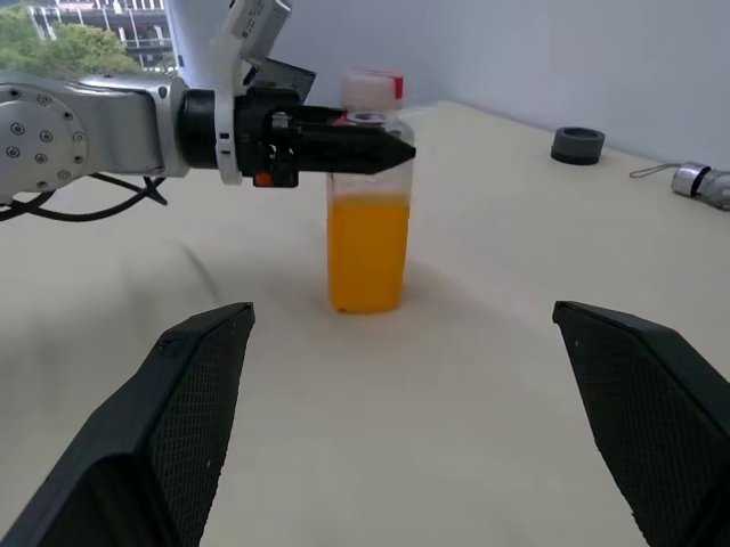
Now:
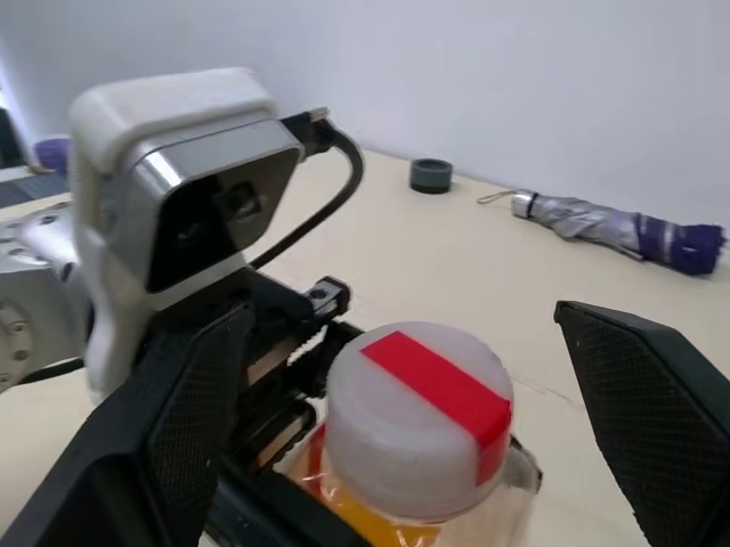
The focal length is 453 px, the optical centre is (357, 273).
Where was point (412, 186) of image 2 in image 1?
[554, 155]
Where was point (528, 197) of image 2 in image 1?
[696, 171]
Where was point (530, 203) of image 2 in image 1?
[698, 178]
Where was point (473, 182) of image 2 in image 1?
[628, 157]
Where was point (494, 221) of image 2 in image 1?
[647, 196]
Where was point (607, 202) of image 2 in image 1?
out of view
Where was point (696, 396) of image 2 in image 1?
on the gripper
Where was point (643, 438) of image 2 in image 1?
on the gripper
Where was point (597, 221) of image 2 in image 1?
out of view
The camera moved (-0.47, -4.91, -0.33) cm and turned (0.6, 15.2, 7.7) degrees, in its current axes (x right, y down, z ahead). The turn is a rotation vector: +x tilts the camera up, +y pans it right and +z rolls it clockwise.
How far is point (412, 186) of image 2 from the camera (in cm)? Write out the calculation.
Match in image 1: (554, 155)
Lens distortion: small
Corrected for the turn = (554, 155) rotated by (-0.6, -15.2, -7.7) degrees = (408, 152)
Parallax in y = 152 − 186 = -34 px
Pixels from centre = 152 − 273 = -121 px
Depth = (focal length × move down − pixels from centre × move ahead) ÷ parallax = (453 × (-4.91) − (-121) × (-0.33)) ÷ (-34) = (-2224.23 − 39.93) ÷ (-34) = -2264.16 ÷ (-34) = 66.6 cm
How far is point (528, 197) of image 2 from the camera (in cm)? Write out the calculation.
Match in image 1: (696, 171)
Lens distortion: small
Corrected for the turn = (696, 171) rotated by (-0.6, -15.2, -7.7) degrees = (523, 158)
Parallax in y = 158 − 197 = -39 px
Pixels from centre = 158 − 273 = -115 px
Depth = (focal length × move down − pixels from centre × move ahead) ÷ parallax = (453 × (-4.91) − (-115) × (-0.33)) ÷ (-39) = (-2224.23 − 37.95) ÷ (-39) = -2262.18 ÷ (-39) = 58.0 cm
